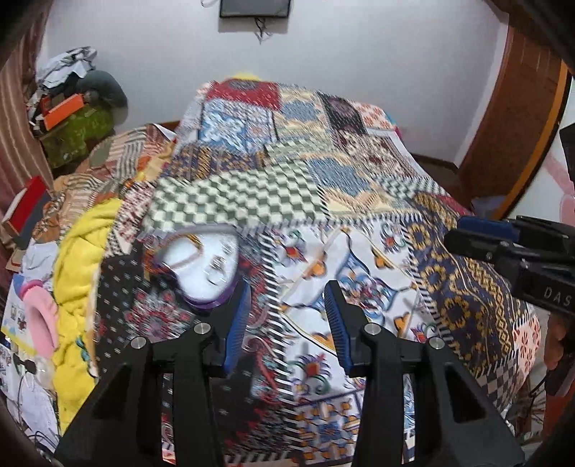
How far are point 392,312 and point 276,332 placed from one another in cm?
13.7

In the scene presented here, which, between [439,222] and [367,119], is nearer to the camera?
[439,222]

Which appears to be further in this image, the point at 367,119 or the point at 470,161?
the point at 470,161

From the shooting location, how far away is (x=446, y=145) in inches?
64.64

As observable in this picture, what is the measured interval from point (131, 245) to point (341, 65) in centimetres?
151.9

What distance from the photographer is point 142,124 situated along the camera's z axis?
1.214 m

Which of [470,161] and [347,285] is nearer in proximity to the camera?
[347,285]

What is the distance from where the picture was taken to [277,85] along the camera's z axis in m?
0.669

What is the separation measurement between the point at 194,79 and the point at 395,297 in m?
1.535

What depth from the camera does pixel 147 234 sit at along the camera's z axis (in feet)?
0.800

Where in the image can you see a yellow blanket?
(77, 280)

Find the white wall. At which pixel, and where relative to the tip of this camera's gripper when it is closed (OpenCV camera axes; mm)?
(341,54), offset (343, -1176, 922)

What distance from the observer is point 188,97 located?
116.9cm

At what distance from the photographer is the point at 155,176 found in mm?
426

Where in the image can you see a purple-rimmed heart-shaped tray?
(212, 305)

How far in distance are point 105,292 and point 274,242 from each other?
23.9 cm

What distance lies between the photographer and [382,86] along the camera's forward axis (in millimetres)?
1231

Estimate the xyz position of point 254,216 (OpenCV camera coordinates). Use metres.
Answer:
(-0.044, -0.020, 0.279)

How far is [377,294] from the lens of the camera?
0.805 ft

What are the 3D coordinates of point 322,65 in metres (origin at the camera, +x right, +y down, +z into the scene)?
(0.218, -1.072, 1.116)

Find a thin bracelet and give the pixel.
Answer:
[187, 257]

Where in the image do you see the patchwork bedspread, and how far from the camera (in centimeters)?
(359,230), 27.4 centimeters
